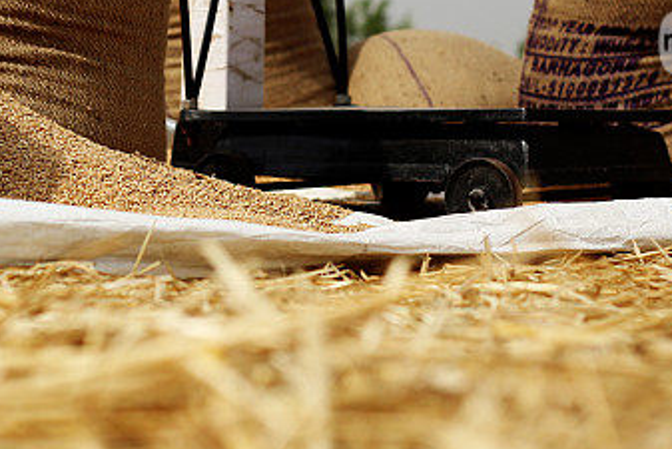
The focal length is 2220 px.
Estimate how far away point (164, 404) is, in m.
1.914
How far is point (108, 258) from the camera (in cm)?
252.1
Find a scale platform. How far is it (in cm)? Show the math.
Pixel: (437, 150)
Endpoints: (174, 142), (669, 158)
Apparent span = sqrt((669 - 174)^2 + (158 - 142)^2) = 495 px
Physical span ≈ 74.1 cm
Depth = focal length * physical span / apparent span = 2220 * 74.1 / 495 = 332.3 cm
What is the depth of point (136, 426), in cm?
189.1
